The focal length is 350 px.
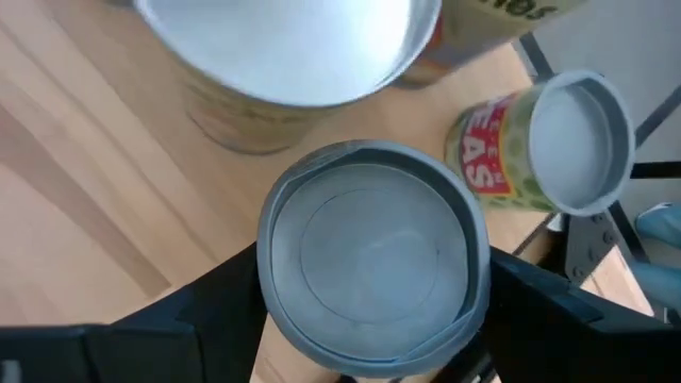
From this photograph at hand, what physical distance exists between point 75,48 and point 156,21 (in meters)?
0.16

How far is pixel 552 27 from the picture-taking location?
58.47 inches

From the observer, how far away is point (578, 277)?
0.27 meters

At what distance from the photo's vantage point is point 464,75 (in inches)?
8.18

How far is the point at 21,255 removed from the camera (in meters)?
0.18

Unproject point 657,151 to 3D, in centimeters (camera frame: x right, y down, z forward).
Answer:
(161.4, -21.6, 173.3)

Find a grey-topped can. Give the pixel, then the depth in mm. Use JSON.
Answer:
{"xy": [371, 255], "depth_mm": 97}

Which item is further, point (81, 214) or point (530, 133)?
point (81, 214)

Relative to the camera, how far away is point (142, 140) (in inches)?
7.62

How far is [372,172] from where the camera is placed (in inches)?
3.95

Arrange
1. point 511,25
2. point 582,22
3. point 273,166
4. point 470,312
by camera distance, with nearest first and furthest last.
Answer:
point 470,312
point 511,25
point 273,166
point 582,22

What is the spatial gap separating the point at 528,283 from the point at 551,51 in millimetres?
1780

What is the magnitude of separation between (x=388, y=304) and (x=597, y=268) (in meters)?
0.30

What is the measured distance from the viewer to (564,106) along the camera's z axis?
15.9cm

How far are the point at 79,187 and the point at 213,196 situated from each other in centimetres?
6.9

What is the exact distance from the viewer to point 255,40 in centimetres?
7.0

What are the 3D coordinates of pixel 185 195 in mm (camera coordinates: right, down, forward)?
(-89, 1, 201)

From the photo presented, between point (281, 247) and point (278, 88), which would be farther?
point (281, 247)
